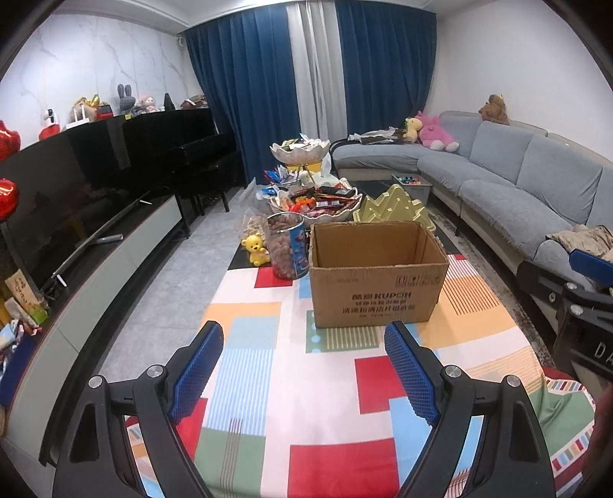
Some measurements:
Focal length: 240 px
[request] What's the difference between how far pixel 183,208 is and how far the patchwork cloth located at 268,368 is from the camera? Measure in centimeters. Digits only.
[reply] 148.8
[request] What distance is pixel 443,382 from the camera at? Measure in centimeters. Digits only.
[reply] 6.8
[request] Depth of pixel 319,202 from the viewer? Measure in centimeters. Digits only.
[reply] 65.9
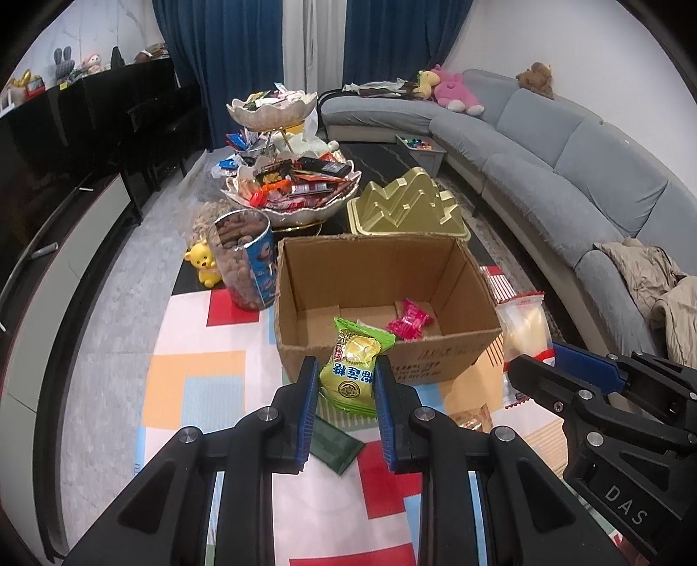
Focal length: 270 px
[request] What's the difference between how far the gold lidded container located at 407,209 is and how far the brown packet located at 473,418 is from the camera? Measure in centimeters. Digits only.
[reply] 9.9
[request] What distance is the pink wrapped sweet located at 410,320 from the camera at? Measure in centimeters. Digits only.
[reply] 37.6
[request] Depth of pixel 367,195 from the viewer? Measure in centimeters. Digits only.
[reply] 39.9
